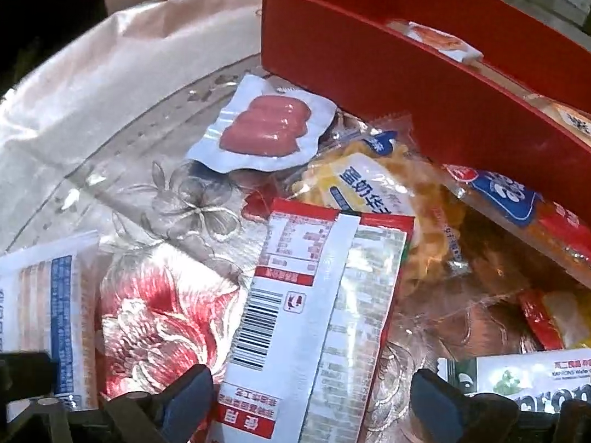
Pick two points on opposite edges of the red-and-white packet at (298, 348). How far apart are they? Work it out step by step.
Actual size ≈ 5.6 cm
Edges: (236, 332), (375, 369)
Size in pixels = √((375 - 236)² + (369 - 332)²) = 144 px
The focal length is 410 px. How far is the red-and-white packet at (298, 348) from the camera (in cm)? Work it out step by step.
Depth = focal length × actual size / size in pixels = 410 × 5.6 / 144 = 15.9 cm
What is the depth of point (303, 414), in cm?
14.4
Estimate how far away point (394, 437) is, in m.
0.163
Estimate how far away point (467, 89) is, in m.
0.187
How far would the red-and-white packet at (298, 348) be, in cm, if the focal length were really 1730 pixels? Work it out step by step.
Depth = focal length × actual size / size in pixels = 1730 × 5.6 / 144 = 67.3 cm
